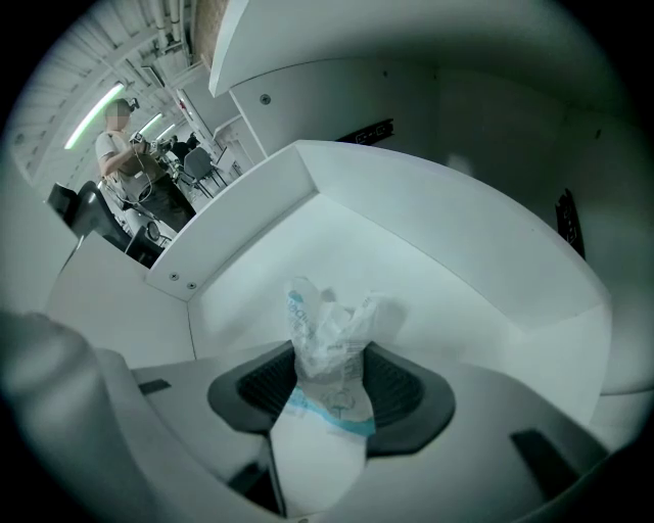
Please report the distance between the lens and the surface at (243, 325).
154 millimetres
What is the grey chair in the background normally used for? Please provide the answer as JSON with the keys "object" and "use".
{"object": "chair", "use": "sitting"}
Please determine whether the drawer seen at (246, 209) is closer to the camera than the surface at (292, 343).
no
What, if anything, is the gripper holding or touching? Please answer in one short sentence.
The gripper is holding a crumpled, translucent plastic bag or wrapper with blue markings.
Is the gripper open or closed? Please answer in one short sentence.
The gripper is partly open, with a gap between its two black fingers.
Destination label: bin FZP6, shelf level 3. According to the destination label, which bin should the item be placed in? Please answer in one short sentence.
The item should be placed in bin FZP6.
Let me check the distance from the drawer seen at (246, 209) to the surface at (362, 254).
165 millimetres
